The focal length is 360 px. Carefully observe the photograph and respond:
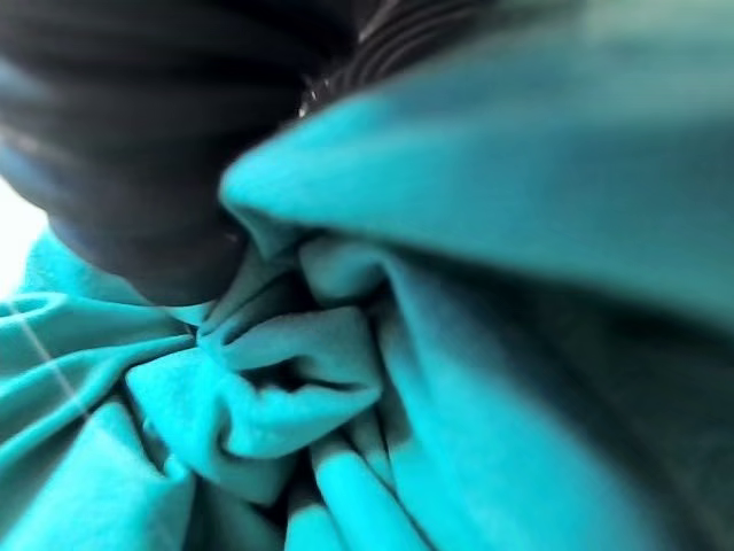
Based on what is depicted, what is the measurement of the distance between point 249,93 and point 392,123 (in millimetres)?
29

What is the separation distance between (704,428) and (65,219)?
0.460ft

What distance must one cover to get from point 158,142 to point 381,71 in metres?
0.04

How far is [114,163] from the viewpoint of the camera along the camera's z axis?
0.241 feet

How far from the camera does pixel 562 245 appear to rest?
60 millimetres

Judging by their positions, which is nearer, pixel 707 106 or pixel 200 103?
pixel 707 106

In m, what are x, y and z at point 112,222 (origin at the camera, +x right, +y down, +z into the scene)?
(-0.055, -0.016, 0.085)

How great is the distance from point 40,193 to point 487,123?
96 millimetres

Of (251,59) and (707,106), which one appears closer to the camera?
(707,106)

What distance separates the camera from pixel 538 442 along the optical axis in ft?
0.23

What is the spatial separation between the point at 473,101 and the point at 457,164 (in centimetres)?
1.1

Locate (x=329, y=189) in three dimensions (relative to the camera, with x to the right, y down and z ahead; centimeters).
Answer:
(-0.4, -2.0, 7.2)

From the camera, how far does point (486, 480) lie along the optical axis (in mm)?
74

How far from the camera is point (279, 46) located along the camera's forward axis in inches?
2.68

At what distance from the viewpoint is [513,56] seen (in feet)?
0.20

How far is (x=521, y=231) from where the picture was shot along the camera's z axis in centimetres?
6.2

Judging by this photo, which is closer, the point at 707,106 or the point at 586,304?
the point at 707,106

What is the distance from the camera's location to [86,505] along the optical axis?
0.08 meters

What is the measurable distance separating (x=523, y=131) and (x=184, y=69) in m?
0.06

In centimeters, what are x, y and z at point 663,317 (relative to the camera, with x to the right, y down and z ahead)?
(5.5, 0.4, 6.2)

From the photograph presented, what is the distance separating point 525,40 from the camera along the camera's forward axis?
0.06 metres
